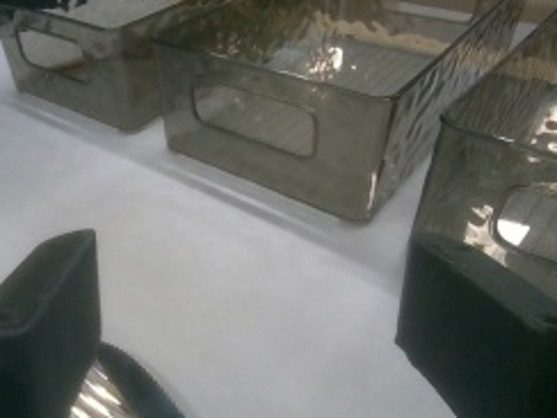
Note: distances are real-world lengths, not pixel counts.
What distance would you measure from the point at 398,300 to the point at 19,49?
0.34 m

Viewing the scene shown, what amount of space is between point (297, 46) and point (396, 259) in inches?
10.14

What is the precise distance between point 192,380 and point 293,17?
1.103 ft

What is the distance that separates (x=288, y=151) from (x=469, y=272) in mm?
199

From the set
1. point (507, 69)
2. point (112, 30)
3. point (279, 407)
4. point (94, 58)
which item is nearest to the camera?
point (279, 407)

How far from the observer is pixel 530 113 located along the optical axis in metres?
0.38

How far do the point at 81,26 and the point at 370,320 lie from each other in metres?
0.26

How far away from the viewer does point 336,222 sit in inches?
11.18

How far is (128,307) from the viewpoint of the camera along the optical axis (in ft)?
0.75

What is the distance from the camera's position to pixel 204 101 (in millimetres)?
295

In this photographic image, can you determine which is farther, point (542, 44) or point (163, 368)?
point (542, 44)

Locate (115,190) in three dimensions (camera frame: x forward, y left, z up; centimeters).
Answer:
(30.1, 10.2, 1.1)

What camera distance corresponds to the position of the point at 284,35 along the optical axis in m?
0.43

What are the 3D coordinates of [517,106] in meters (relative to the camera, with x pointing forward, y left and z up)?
(0.335, -0.146, 0.063)

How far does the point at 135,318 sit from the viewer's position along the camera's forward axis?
0.22 meters

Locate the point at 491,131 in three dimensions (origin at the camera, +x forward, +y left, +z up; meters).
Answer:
(0.299, -0.117, 0.043)

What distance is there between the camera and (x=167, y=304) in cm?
23.2

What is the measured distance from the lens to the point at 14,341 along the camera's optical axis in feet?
0.19

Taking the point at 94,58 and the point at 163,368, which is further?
the point at 94,58

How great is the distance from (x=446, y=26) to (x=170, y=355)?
0.38m

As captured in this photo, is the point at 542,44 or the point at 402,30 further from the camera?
the point at 402,30

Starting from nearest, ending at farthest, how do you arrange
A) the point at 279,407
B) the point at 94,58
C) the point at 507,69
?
the point at 279,407 < the point at 507,69 < the point at 94,58

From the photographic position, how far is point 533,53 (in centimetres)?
31.4
